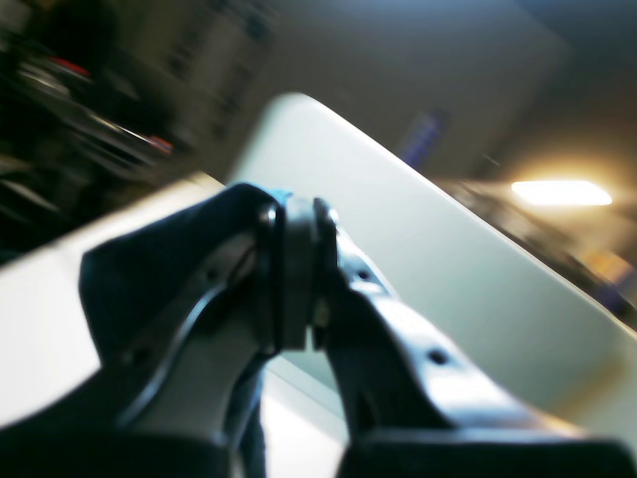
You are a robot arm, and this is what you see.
[request] Pick the farther one: point (x=548, y=107) or point (x=618, y=398).
Options: point (x=618, y=398) | point (x=548, y=107)
[reply] point (x=548, y=107)
[request] Which is at a greater distance from the camera, point (x=402, y=390) or point (x=501, y=376)?
Options: point (x=402, y=390) | point (x=501, y=376)
[reply] point (x=501, y=376)
[request] what is distance of point (x=363, y=96) to the camera
Options: 279.3 centimeters | 173.4 centimeters
[reply] 279.3 centimeters
[request] Tell me if point (x=338, y=443) is beyond 30 centimeters from the camera.
Options: No | Yes
[reply] Yes
[request] How far away does point (x=392, y=121) sit from the point where this was shot?
Options: 415.4 centimeters | 284.5 centimeters
[reply] 284.5 centimeters
[request] How far apart are point (x=363, y=96) and point (x=402, y=390) in real space, point to point?
Options: 296.5 centimeters | 165.7 centimeters
[reply] 296.5 centimeters
